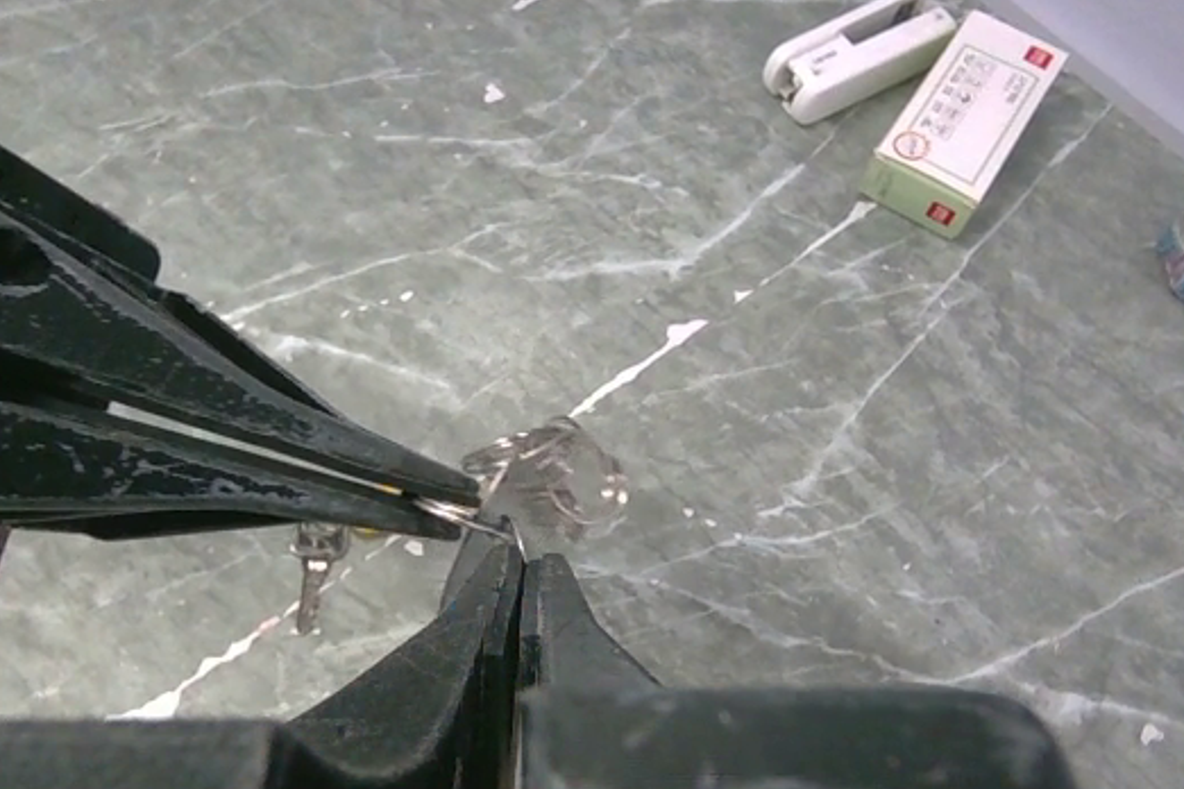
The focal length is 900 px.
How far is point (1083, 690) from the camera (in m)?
0.370
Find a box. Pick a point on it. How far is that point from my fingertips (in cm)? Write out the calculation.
Where the fingertips would meet: pixel (545, 559), depth: about 14.9 cm
Box: pixel (937, 164), depth: about 42.9 cm
Forward = object depth - fingertip depth = 42.9 - 14.9 = 28.0 cm
Right of the fingertips: about 18.4 cm
Down from the fingertips: about -15.9 cm
Distance = sqrt(forward^2 + right^2 + down^2) = sqrt(28.0^2 + 18.4^2 + (-15.9)^2) = 37.1 cm
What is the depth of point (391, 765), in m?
0.043
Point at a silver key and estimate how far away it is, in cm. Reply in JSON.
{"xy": [323, 543], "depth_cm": 39.1}
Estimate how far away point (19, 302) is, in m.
0.120
